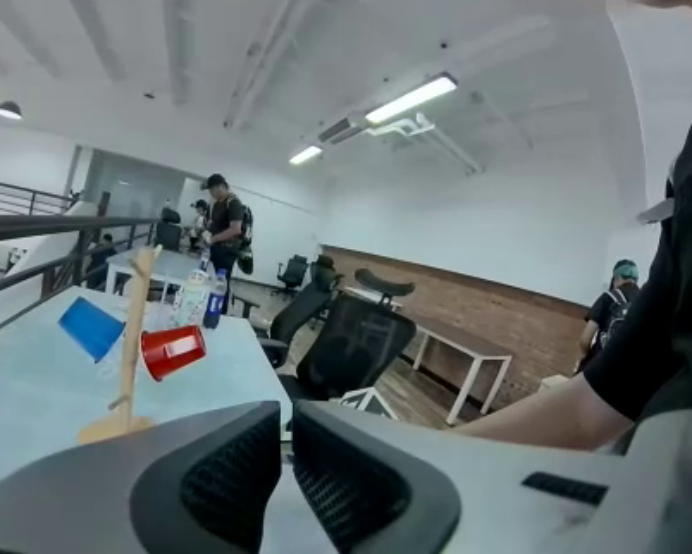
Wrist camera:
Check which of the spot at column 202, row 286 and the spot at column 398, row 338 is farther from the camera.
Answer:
the spot at column 398, row 338
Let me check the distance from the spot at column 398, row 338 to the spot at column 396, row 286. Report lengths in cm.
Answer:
29 centimeters
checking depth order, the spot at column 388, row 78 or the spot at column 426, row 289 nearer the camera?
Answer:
the spot at column 388, row 78
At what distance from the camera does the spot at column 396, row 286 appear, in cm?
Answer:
148 centimeters
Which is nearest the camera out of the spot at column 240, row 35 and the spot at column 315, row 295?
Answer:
the spot at column 315, row 295
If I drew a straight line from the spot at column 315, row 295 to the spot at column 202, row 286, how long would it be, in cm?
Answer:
114 centimeters
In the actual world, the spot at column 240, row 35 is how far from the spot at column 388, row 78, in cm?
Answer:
200 centimeters
